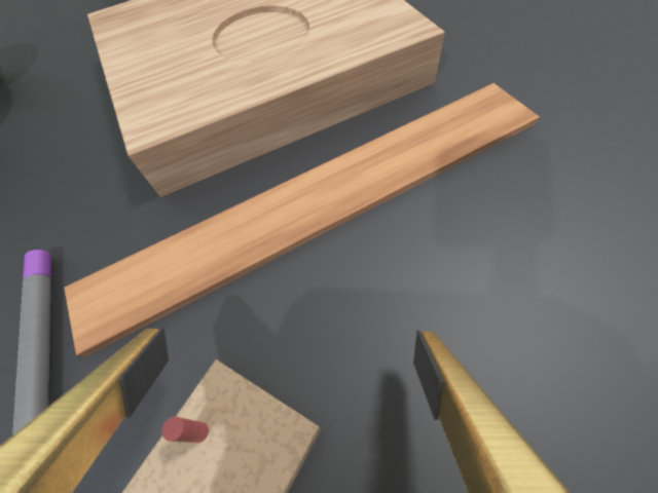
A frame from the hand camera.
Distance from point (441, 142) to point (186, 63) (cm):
13.6 cm
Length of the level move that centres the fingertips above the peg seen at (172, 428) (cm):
3.9 cm
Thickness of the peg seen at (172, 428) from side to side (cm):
0.6 cm
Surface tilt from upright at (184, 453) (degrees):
90 degrees
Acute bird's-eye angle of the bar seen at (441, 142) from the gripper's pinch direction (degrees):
30 degrees
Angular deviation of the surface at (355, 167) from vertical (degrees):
90 degrees
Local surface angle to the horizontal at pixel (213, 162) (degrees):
90 degrees
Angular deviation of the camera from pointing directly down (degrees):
31 degrees
